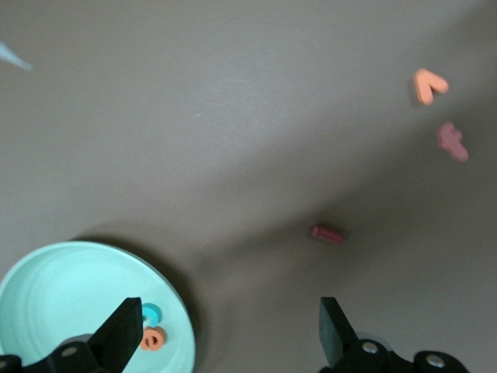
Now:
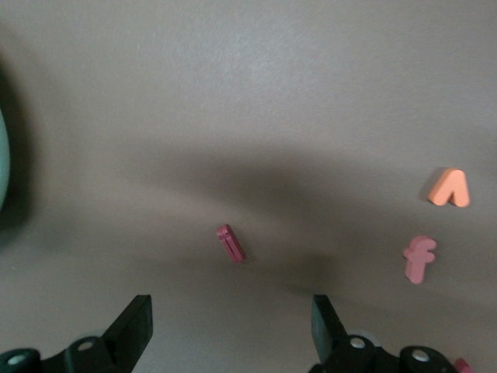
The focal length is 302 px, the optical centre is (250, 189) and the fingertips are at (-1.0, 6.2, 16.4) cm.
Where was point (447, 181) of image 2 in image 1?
[420, 81]
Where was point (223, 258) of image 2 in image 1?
[330, 246]
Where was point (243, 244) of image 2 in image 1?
[335, 227]
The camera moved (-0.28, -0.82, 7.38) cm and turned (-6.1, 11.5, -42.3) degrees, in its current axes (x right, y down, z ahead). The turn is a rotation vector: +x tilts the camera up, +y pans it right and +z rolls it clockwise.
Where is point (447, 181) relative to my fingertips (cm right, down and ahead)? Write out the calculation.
Same point in image 1: (420, 81)
Lens distortion: small
With the camera's turn undone = (420, 81) rotated by (6.1, -11.5, 42.3) degrees = (390, 172)
Parallax in x = 390 − 447 = -57 px
Pixels from centre = 390 − 250 = 140 px
Depth = (focal length × move right − pixels from centre × move ahead) ÷ parallax = (302 × (-0.28) − 140 × 7.38) ÷ (-57) = (-84.56 − 1033.2) ÷ (-57) = -1117.76 ÷ (-57) = 19.6 cm
Right of the camera ≈ 13.0 cm
Down from the camera ≈ -0.6 cm
From the fingertips = (right, down, depth) − fingertips = (13.0, -0.6, 19.6) − (-1.0, 6.2, 16.4) = (14.0, -6.8, 3.2) cm
If I closed now, would that point be between the fingertips? no
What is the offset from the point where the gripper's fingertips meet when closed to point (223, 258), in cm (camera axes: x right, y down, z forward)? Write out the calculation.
Same point in image 1: (330, 246)
Lens distortion: small
With the camera's turn undone = (330, 246) rotated by (6.1, -11.5, 42.3) degrees = (227, 232)
Parallax in y = 232 − 258 = -26 px
Pixels from centre = 232 − 189 = 43 px
Depth = (focal length × move down − pixels from centre × move ahead) ÷ parallax = (302 × (-0.82) − 43 × 7.38) ÷ (-26) = (-247.64 − 317.34) ÷ (-26) = -564.98 ÷ (-26) = 21.7 cm
Right of the camera = (x − centre x) × depth ÷ focal length = (223 − 250) × 21.7 ÷ 302 = -1.9 cm
Down from the camera = (y − centre y) × depth ÷ focal length = (258 − 189) × 21.7 ÷ 302 = 5.0 cm
From the fingertips = (right, down, depth) − fingertips = (-1.9, 5.0, 21.7) − (-1.0, 6.2, 16.4) = (-0.9, -1.2, 5.3) cm
If I closed now, would that point be between the fingertips? no
